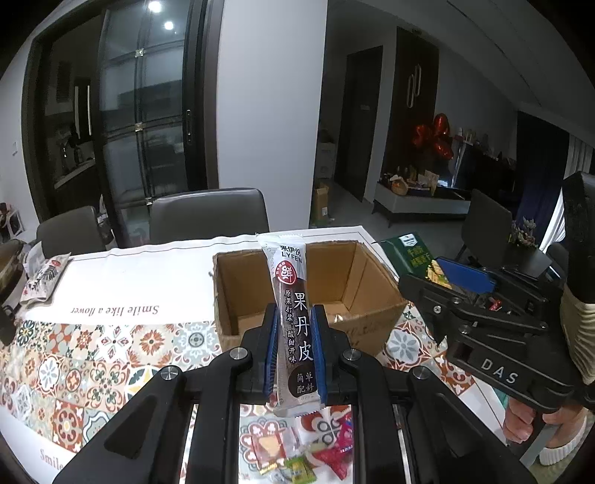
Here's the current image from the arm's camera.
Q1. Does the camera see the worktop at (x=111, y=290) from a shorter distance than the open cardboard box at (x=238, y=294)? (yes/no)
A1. no

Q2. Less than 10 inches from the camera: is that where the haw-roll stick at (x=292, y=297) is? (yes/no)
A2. yes

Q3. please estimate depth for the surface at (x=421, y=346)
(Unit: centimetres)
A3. 37 centimetres

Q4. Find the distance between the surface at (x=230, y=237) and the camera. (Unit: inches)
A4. 25 inches

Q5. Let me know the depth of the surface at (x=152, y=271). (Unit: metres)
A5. 0.49 metres

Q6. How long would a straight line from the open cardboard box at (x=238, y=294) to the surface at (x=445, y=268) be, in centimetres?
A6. 30 centimetres

